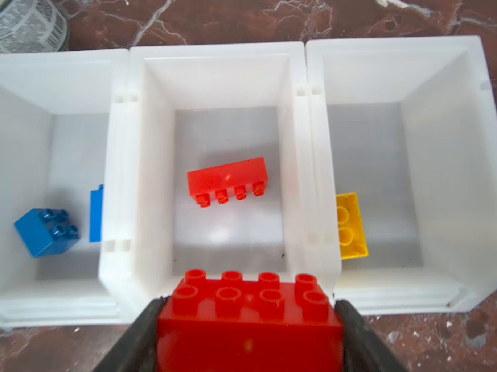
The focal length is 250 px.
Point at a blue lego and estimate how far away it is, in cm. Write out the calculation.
Location: (48, 233)
Endpoints: (34, 208), (60, 253)
Size in the image = √((60 - 34)² + (253 - 208)²) = 52 px
True size ≈ 4.0 cm
Distance = focal length × true size / size in the image = 250 × 4.0 / 52 = 19.2 cm
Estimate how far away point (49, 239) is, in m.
0.191
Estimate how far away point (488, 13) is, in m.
0.261
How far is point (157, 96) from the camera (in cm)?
18.9
